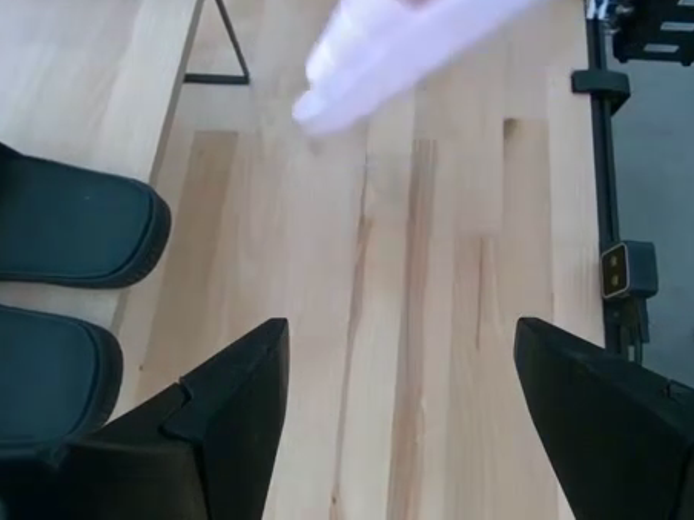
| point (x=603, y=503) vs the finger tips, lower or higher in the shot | lower |
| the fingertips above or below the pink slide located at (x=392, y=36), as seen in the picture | below |
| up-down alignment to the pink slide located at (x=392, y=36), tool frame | up 71mm |
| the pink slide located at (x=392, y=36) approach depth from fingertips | 178mm |
